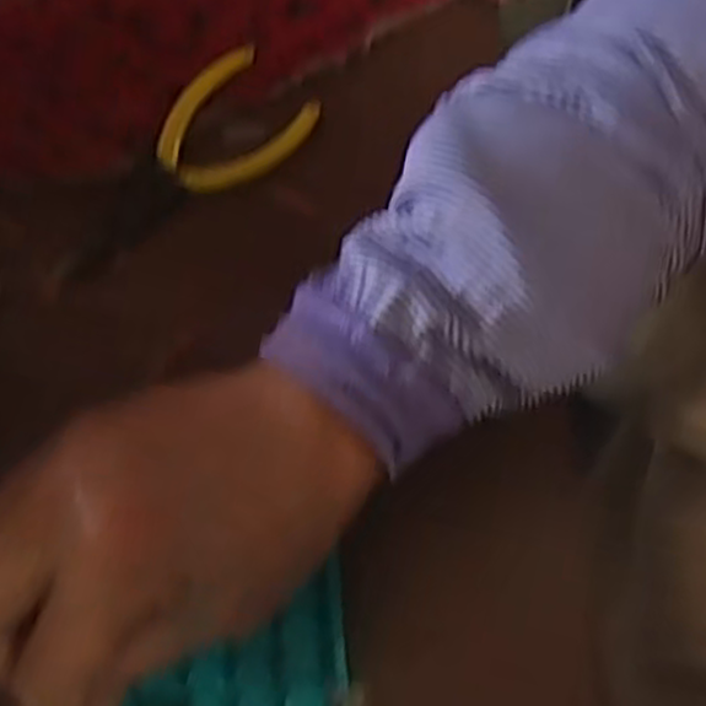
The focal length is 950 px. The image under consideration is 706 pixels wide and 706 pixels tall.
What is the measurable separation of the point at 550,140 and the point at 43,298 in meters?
0.210

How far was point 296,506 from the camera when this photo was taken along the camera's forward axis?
0.270 meters

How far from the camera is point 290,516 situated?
26.9cm

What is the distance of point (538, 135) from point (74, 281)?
0.196m

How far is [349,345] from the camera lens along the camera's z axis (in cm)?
28.6

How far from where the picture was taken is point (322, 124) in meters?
0.393

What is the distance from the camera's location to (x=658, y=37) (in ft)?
0.977

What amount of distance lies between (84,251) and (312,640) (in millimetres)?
180

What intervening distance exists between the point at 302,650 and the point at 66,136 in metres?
0.227

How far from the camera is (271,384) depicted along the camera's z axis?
291mm

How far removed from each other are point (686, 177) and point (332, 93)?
0.167m

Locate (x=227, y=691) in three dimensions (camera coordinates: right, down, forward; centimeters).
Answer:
(-4.0, 11.0, 31.2)

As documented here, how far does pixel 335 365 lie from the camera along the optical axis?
0.940ft

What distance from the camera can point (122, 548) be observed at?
255 millimetres

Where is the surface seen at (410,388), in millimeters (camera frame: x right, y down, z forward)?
(18, 11, 286)

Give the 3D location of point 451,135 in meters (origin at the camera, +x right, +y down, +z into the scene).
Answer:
(0.031, -0.068, 0.294)

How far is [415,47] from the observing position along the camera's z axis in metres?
0.408

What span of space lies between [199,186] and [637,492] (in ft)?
0.703

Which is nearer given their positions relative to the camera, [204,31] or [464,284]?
[464,284]
